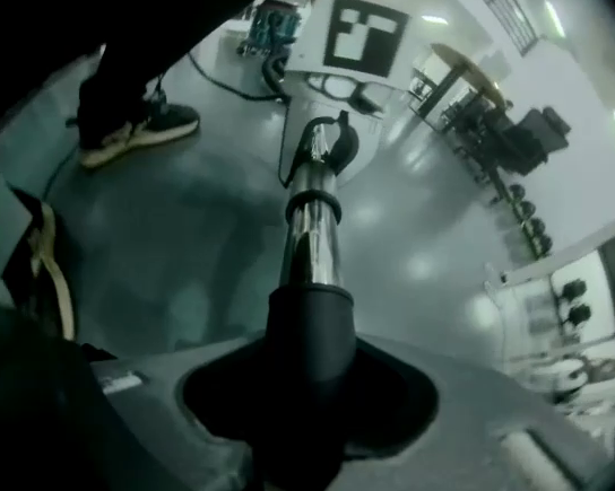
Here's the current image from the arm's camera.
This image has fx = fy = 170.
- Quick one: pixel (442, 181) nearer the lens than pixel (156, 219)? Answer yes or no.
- No.
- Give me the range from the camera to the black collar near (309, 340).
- 7.9cm.
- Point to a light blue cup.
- Can't see any light blue cup.
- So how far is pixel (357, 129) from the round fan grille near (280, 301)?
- Round fan grille not visible.
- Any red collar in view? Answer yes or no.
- No.
